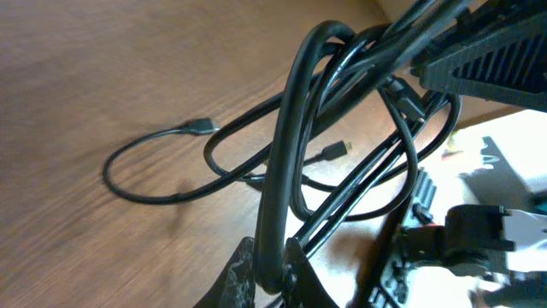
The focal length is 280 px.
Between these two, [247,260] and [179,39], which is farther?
[179,39]

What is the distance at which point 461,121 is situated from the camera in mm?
836

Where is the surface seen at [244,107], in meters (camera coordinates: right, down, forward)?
(-0.043, -0.069, 0.406)

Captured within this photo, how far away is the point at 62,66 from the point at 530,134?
2841 millimetres

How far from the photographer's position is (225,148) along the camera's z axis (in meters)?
0.37

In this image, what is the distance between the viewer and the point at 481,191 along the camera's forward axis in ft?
8.13

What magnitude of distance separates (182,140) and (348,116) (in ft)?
1.07

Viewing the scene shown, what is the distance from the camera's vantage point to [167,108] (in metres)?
0.34

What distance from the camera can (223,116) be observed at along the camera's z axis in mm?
382

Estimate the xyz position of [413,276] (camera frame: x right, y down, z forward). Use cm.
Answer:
(22.7, 19.9, 44.9)

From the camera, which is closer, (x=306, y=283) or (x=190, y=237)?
(x=306, y=283)

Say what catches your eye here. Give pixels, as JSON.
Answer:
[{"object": "cables", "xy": [291, 128]}]

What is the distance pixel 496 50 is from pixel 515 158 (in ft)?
9.29

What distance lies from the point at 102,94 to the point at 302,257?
31.7cm

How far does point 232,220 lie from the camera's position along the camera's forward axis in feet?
1.12

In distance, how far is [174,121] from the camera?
1.122 ft

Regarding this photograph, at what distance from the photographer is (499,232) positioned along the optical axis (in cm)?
34.5

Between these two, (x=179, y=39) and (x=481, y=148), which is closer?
(x=179, y=39)
